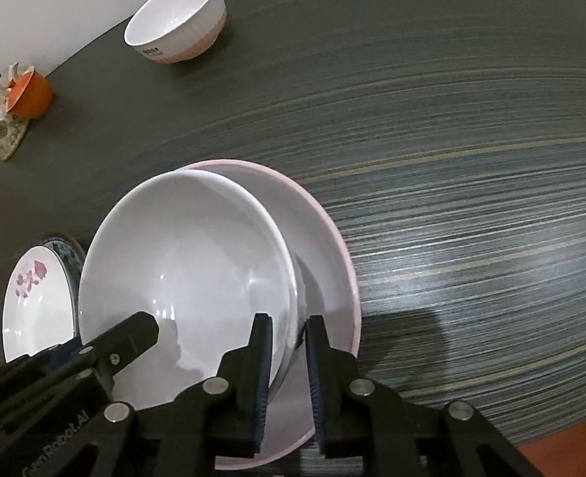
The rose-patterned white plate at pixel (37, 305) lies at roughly 27.9 cm from the camera.
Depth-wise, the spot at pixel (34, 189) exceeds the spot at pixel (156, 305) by 18.4 cm.
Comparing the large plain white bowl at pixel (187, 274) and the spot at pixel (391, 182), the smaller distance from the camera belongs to the large plain white bowl at pixel (187, 274).
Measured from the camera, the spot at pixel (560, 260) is 17.1 cm away.
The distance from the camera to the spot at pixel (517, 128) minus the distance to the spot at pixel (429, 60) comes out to -3.4 cm.
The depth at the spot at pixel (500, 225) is 19.0 cm.
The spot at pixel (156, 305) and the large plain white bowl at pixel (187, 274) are 2.8 cm apart.
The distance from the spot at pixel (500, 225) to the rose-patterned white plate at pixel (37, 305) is 44.7 cm.
